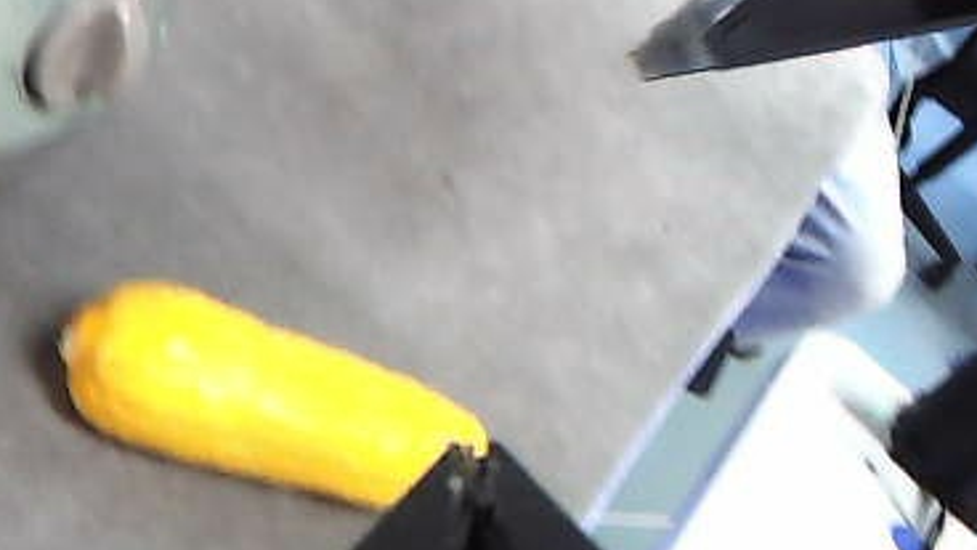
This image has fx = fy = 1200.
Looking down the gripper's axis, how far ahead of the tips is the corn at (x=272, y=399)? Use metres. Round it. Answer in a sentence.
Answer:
Moving straight along its axis, the tool tip reaches the level of the corn at (x=272, y=399) after 0.19 m.
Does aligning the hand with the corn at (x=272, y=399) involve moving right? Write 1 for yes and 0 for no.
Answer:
0
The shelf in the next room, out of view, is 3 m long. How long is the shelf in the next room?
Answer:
3 m
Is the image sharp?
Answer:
No, it's somewhat blurry.
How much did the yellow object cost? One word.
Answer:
Unknown
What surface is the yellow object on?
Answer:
It is lying on a grey surface.
